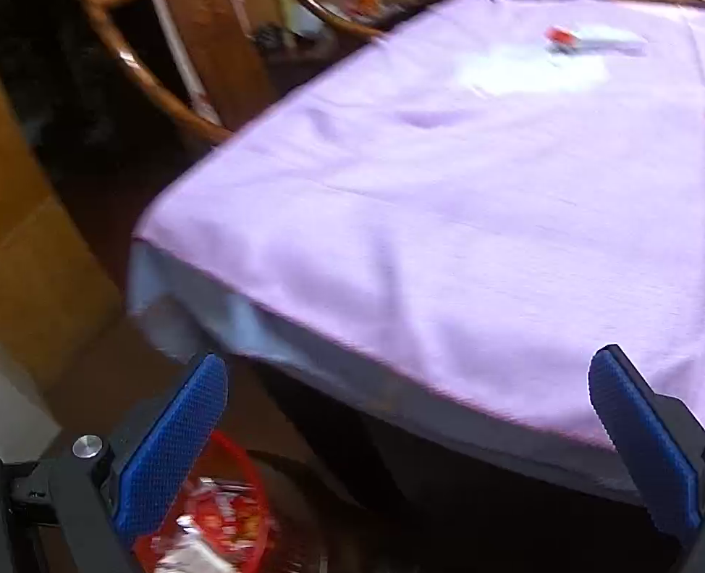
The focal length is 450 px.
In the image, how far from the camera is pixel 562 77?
13.49 inches

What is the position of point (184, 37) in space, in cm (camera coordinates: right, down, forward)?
(-39.2, -52.9, 82.2)

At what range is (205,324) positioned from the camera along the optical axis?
30.0 centimetres

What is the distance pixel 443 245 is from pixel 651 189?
0.463ft

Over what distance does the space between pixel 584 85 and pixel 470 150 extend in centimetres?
15.4

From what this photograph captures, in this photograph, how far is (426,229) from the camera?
0.763 ft

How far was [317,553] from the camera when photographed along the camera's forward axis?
0.468m

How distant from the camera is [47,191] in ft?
4.153

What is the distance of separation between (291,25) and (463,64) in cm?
183.9

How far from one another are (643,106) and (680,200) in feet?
0.425

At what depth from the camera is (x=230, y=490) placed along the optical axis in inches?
15.39

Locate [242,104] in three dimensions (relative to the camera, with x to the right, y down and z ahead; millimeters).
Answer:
(-279, -430, 995)

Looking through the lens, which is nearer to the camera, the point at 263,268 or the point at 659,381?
the point at 659,381

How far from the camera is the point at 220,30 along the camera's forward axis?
0.883 meters

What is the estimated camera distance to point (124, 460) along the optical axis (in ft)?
0.237

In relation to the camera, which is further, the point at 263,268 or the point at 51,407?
the point at 51,407

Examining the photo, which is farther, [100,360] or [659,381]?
[100,360]

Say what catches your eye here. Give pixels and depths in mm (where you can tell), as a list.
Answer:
- purple bed cover [554,211]: 229 mm
- pale sheet [528,74]: 359 mm
- dark doorway [45,16]
- wooden chair [169,52]
- red trash basket [234,552]: 356 mm
